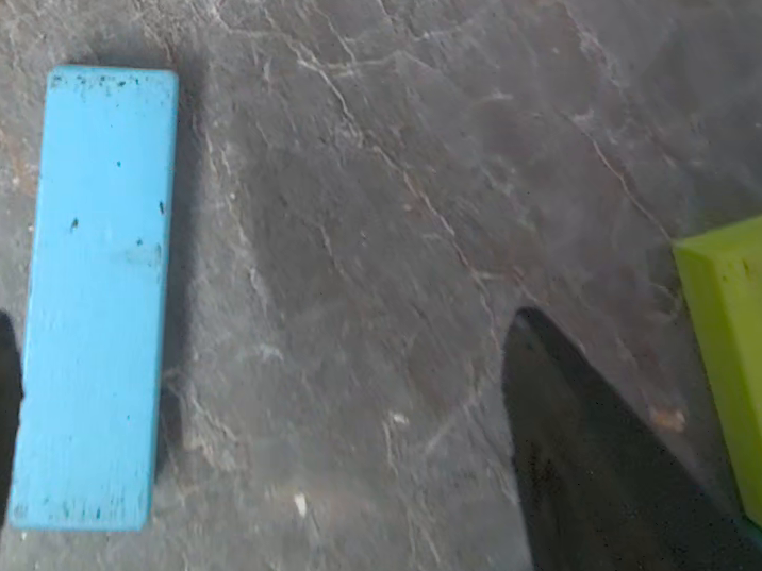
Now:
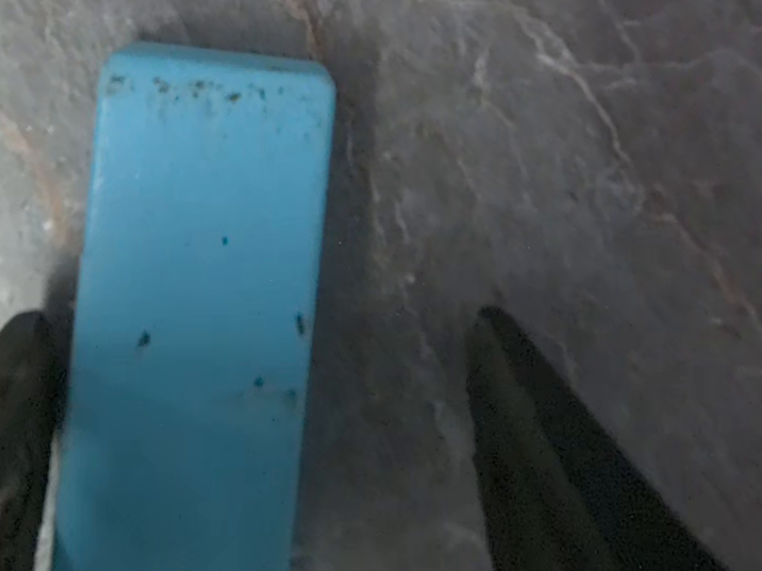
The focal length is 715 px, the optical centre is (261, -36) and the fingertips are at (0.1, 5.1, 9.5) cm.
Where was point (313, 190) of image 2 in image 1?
[167, 133]
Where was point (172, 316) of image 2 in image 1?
[90, 208]
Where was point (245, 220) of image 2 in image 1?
[130, 152]
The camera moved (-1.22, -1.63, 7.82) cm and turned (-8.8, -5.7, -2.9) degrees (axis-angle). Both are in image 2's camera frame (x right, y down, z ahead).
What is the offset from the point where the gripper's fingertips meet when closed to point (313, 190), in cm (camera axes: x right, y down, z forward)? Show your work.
Match in image 1: (167, 133)
Lens distortion: small
Corrected for the turn = (167, 133) rotated by (8.8, 5.7, 2.9) degrees = (235, 16)
Parallax in y = 16 − 190 = -174 px
Pixels from centre = 16 − (-36) = 52 px
Depth = (focal length × move down − pixels from centre × move ahead) / parallax = (715 × (-1.63) − 52 × 7.82) / (-174) = (-1165.45 − 406.64) / (-174) = -1572.09 / (-174) = 9.0 cm
Right of the camera ≈ 0.7 cm
Down from the camera ≈ 2.7 cm
Offset = (right, down, depth) − fingertips = (0.7, 2.7, 9.0) − (0.1, 5.1, 9.5) = (0.6, -2.4, -0.5) cm
Would the fingertips close on that exact spot? no
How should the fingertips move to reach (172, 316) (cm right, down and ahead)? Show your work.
Match in image 1: (90, 208)
Lens distortion: small
Corrected for the turn = (90, 208) rotated by (8.8, 5.7, 2.9) degrees = (160, 81)
Parallax in y = 81 − 316 = -235 px
Pixels from centre = 81 − (-36) = 117 px
Depth = (focal length × move down − pixels from centre × move ahead) / parallax = (715 × (-1.63) − 117 × 7.82) / (-235) = (-1165.45 − 914.94) / (-235) = -2080.39 / (-235) = 8.9 cm
Right of the camera ≈ -1.1 cm
Down from the camera ≈ 4.1 cm
Offset = (right, down, depth) − fingertips = (-1.1, 4.1, 8.9) − (0.1, 5.1, 9.5) = (-1.2, -1.0, -0.6) cm
Would the fingertips close on that exact spot? maybe
